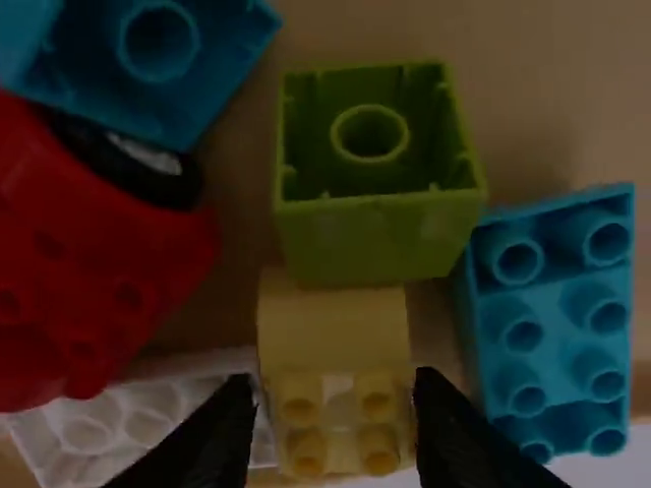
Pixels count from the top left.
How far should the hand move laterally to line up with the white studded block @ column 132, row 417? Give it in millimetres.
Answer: 50 millimetres to the left to line up with the white studded block @ column 132, row 417.
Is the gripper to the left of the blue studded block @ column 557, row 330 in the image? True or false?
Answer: true
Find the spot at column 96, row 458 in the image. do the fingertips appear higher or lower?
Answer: In the image, the fingertips appear higher than the spot at column 96, row 458.
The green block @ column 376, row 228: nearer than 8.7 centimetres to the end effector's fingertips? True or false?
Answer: true
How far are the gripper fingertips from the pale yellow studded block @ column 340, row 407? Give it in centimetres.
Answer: 0.7 centimetres from the fingertips.
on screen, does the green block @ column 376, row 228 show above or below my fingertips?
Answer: The green block @ column 376, row 228 appears above the fingertips in the photo.
